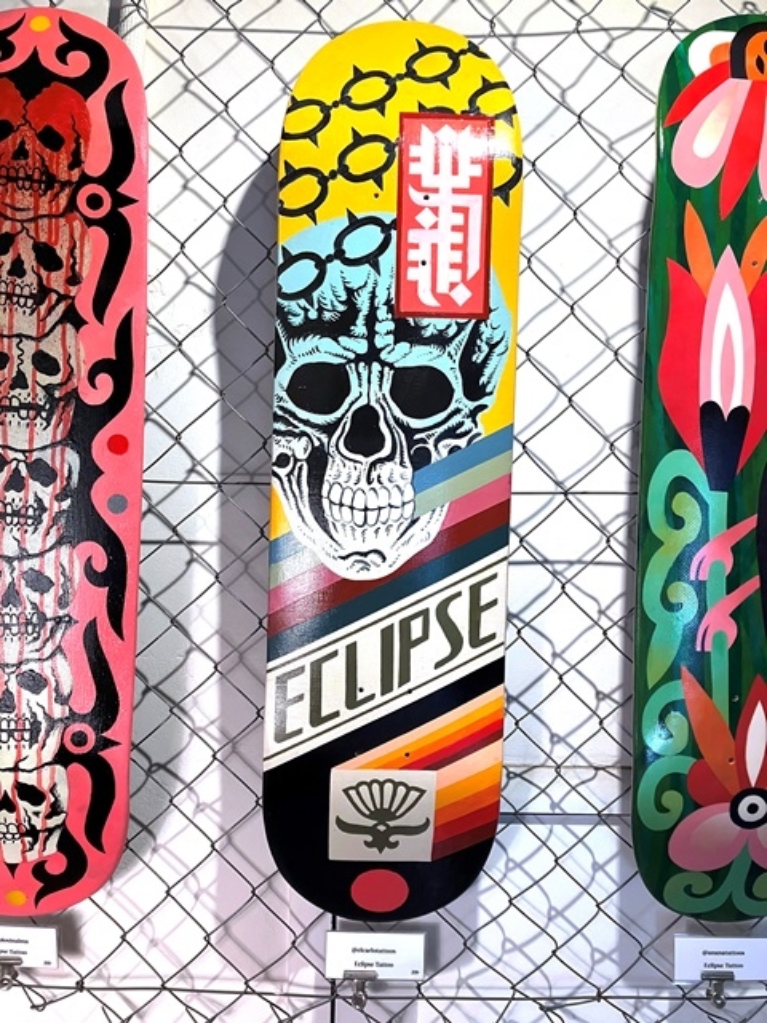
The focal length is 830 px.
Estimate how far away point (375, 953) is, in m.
0.749
